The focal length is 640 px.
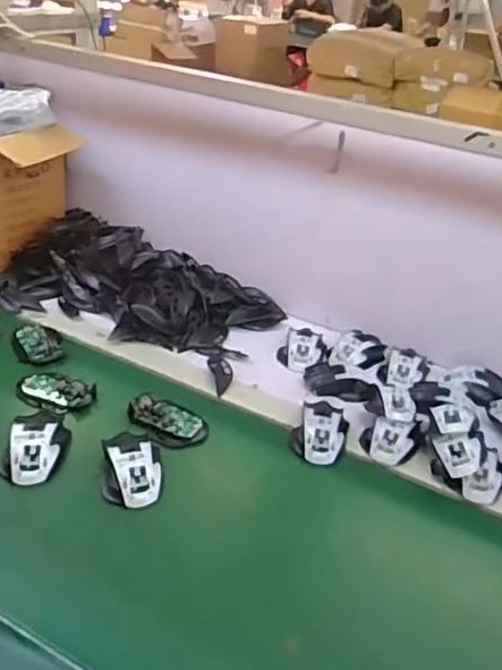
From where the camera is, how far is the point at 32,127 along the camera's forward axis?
3.939 ft

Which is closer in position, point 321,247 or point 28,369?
point 28,369

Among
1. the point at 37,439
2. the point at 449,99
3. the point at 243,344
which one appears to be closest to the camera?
the point at 37,439

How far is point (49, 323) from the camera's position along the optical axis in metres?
1.10

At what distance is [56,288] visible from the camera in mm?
1187

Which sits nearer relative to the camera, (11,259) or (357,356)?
(357,356)

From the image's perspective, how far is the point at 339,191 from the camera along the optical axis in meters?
1.10

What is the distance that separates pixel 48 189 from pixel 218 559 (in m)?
0.83

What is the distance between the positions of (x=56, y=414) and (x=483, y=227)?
0.70m

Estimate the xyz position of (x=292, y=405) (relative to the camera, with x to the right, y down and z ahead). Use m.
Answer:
(0.063, 0.102, 0.963)

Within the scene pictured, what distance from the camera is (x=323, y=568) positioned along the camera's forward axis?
2.527 ft

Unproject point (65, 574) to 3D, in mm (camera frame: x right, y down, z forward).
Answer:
(-194, 247, 714)

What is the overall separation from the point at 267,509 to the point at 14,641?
0.30 m

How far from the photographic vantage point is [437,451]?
879mm

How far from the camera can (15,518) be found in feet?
2.52

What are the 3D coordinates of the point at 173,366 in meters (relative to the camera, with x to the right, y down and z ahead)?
(-0.121, 0.048, 1.032)

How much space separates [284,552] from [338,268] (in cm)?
57.4

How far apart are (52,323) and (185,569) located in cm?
53.4

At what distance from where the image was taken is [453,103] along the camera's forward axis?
5.327 feet

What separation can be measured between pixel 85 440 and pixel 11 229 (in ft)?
1.80

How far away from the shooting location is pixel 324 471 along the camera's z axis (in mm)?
870

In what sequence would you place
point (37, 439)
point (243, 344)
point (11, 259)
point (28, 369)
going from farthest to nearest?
1. point (11, 259)
2. point (243, 344)
3. point (28, 369)
4. point (37, 439)

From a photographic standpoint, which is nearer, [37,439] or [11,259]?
[37,439]
